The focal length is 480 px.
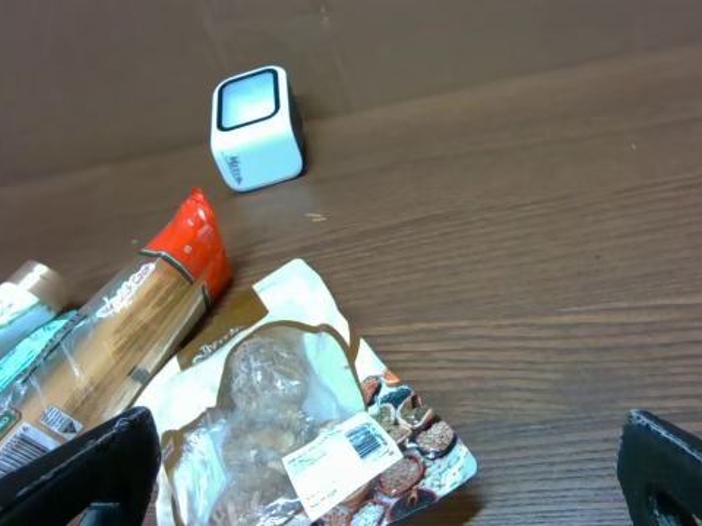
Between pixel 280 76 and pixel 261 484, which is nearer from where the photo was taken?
pixel 261 484

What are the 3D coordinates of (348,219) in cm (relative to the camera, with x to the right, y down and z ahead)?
(-0.1, -3.9, 43.1)

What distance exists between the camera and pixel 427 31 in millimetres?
537

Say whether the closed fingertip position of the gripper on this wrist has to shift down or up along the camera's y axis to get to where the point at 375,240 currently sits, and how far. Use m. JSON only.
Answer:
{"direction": "up", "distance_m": 0.053}

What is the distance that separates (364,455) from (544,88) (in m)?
0.449

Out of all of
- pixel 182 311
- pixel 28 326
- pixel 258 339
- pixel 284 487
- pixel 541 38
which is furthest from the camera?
pixel 541 38

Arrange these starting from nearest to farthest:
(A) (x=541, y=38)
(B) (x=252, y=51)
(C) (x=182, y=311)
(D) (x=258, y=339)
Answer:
(D) (x=258, y=339)
(C) (x=182, y=311)
(A) (x=541, y=38)
(B) (x=252, y=51)

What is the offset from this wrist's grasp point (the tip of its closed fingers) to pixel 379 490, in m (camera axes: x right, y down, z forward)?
(0.006, 0.066, 0.114)

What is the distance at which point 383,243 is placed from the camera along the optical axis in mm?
389

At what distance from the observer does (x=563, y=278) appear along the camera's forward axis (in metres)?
0.301

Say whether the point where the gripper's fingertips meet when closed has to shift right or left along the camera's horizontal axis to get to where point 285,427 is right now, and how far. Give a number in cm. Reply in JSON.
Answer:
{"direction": "left", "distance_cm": 4.1}

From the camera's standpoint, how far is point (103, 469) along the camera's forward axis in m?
0.081

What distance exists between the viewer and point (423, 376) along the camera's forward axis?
283 mm

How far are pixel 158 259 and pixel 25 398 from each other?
0.380 ft

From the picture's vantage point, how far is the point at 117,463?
0.279 feet

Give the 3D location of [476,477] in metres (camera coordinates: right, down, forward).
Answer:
(0.062, 0.106, 0.230)

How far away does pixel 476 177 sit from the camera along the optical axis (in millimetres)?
418

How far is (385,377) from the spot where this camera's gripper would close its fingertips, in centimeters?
16.2

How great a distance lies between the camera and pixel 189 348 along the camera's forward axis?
34.6cm

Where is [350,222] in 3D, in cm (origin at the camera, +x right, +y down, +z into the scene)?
(0.0, -3.6, 42.6)

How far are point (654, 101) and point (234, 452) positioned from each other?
17.87 inches

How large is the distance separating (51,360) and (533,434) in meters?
0.290

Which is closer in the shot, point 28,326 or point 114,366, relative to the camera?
point 114,366

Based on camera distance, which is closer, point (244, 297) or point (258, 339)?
point (258, 339)

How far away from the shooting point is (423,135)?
509 mm

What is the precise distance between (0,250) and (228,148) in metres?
0.355

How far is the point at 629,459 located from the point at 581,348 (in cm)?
19.1
